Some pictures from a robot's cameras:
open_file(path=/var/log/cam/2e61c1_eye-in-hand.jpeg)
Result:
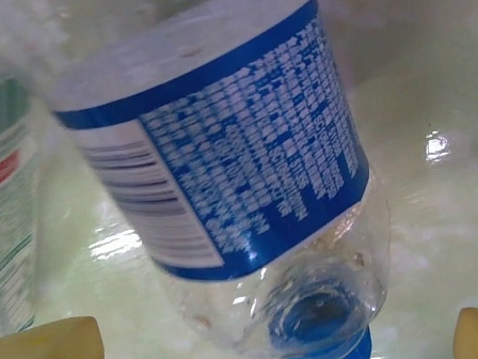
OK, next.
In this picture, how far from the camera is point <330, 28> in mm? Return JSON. {"answer_mm": 111}
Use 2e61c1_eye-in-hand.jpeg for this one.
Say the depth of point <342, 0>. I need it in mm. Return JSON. {"answer_mm": 108}
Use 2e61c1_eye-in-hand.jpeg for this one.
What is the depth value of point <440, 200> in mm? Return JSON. {"answer_mm": 128}
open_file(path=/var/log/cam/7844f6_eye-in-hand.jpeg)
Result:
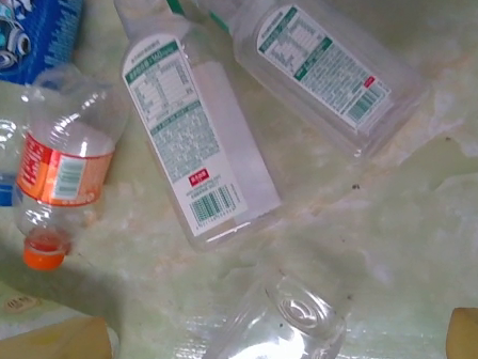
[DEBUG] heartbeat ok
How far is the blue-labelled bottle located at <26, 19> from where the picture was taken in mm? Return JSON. {"answer_mm": 295}
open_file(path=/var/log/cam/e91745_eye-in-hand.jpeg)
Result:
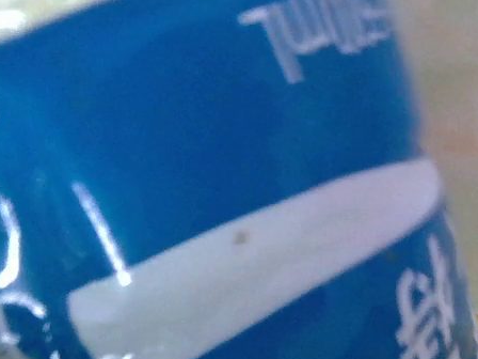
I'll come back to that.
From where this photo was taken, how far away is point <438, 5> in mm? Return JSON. {"answer_mm": 85}
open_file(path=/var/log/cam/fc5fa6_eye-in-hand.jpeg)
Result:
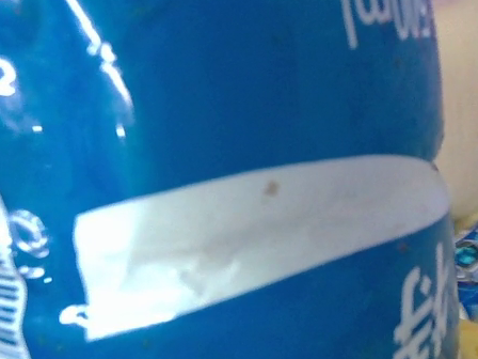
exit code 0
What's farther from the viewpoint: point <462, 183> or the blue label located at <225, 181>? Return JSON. {"answer": "point <462, 183>"}
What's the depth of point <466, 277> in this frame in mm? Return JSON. {"answer_mm": 296}
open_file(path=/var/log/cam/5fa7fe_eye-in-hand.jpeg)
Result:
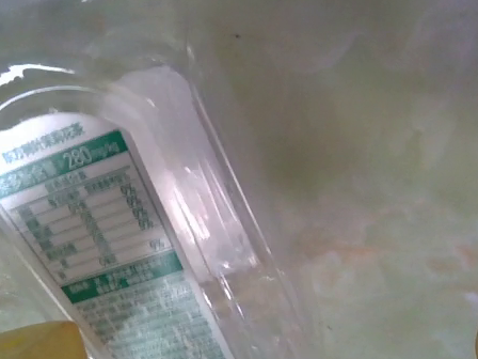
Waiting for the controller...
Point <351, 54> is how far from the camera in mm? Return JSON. {"answer_mm": 129}
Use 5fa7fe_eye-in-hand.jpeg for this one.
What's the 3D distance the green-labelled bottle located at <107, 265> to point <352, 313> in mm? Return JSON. {"answer_mm": 113}
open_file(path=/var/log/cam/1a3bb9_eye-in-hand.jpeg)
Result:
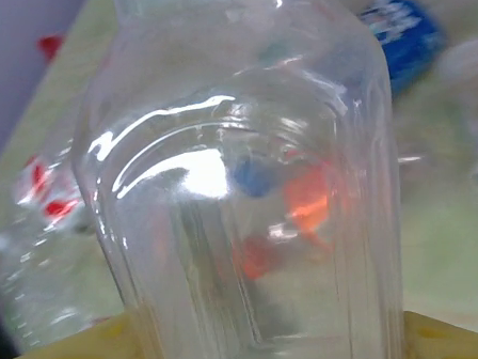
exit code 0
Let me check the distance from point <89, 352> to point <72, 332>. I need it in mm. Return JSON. {"answer_mm": 404}
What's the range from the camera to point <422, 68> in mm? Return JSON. {"answer_mm": 274}
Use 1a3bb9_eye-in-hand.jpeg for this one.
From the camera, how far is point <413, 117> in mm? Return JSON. {"answer_mm": 286}
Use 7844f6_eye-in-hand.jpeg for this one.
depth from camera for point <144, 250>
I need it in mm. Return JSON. {"answer_mm": 326}
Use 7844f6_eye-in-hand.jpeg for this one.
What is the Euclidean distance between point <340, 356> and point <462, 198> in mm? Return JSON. {"answer_mm": 127}
